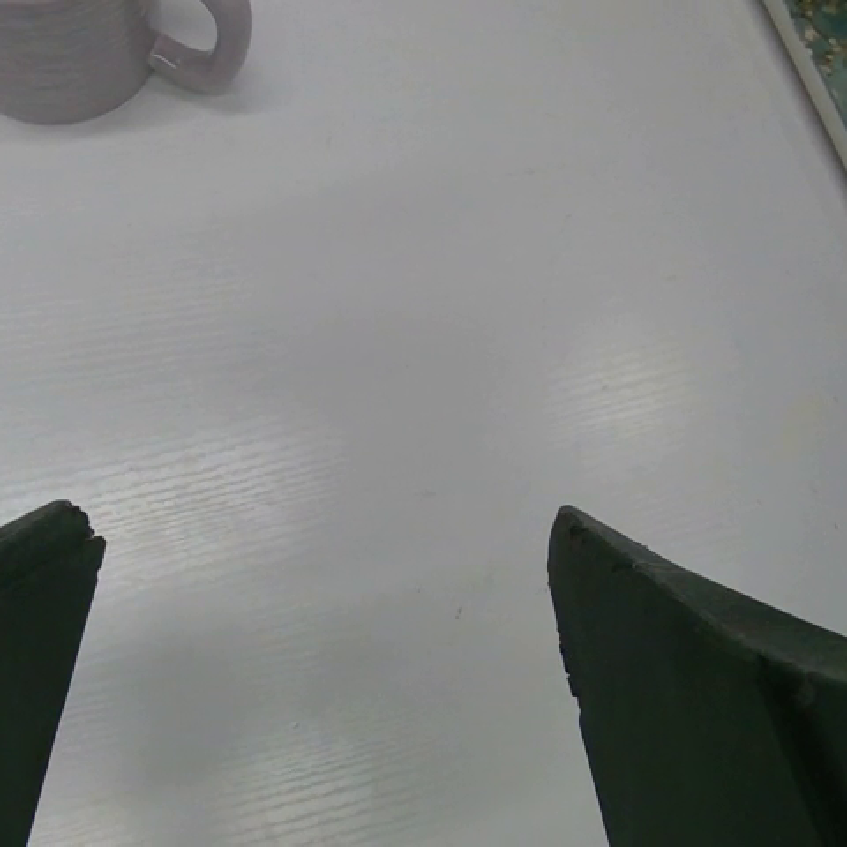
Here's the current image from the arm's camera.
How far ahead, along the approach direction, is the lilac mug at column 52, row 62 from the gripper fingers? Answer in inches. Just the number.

8.0

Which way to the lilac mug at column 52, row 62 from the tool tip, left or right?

left

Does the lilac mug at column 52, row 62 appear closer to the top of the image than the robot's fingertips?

yes

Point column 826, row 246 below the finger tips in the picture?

no

